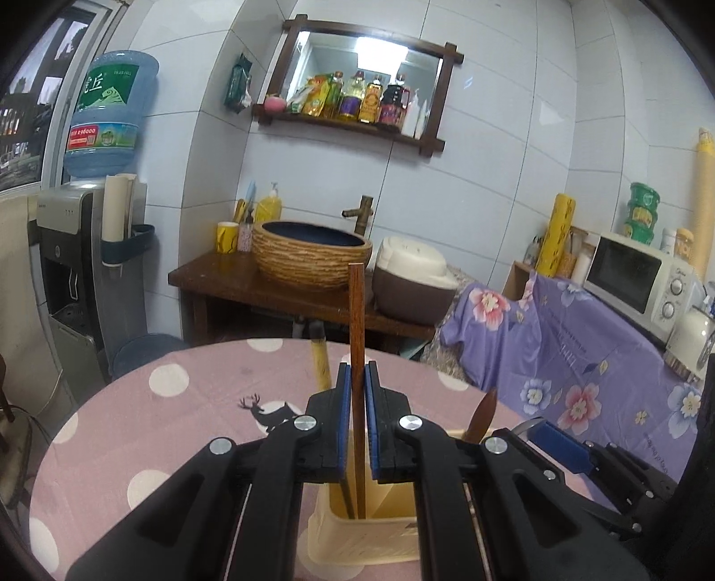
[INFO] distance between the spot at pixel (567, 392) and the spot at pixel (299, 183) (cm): 121.8
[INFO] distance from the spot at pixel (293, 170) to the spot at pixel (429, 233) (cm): 61.8
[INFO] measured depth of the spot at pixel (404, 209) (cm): 106.1
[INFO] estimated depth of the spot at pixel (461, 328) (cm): 70.9
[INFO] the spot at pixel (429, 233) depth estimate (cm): 110.1
